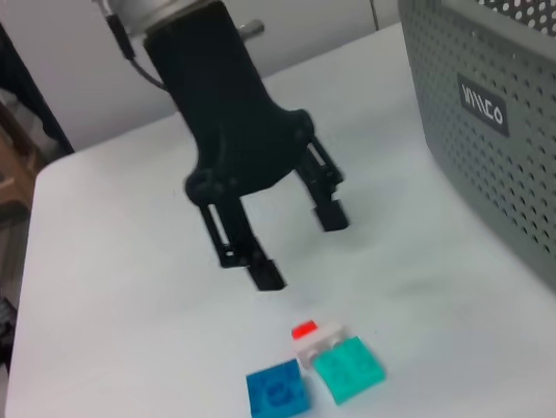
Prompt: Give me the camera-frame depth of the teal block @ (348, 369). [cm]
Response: 35.3 cm

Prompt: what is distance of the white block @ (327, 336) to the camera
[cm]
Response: 37.0 cm

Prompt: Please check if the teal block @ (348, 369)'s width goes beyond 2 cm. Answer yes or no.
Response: yes

